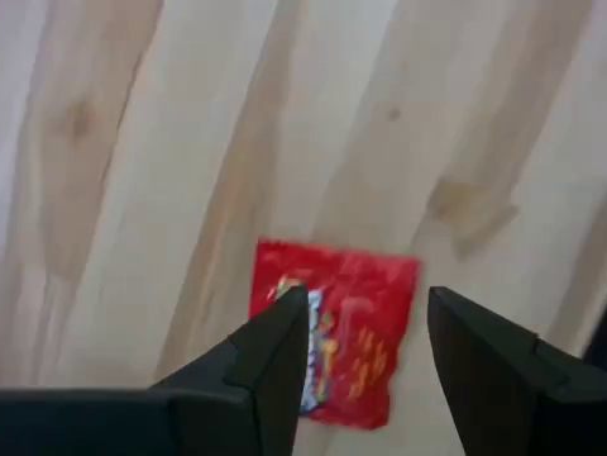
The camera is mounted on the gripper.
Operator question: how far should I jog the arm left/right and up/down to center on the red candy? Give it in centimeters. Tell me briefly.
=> 0.9 cm left and 5.1 cm down, roughly.
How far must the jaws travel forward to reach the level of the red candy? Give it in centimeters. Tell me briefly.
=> That'd be 6.3 cm.
